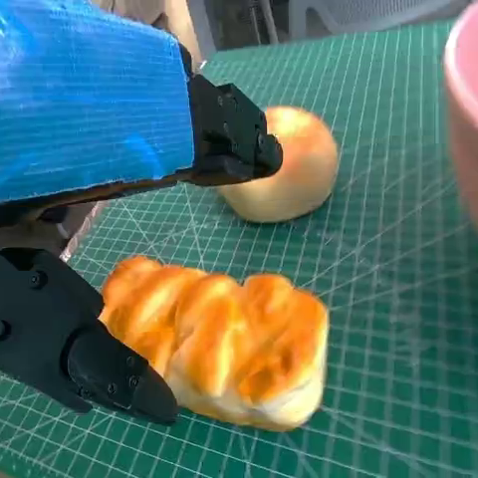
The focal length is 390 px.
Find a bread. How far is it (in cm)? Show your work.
Position in the image: (238, 351)
Edges: (203, 413), (221, 275)
Apparent size = sqrt((221 - 203)^2 + (413 - 275)^2) = 139 px
Actual size ≈ 5.8 cm
Distance = focal length * actual size / apparent size = 390 * 5.8 / 139 = 16.3 cm
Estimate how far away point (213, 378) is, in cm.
14.7
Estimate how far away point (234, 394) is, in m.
0.146
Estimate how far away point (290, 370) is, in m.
0.140
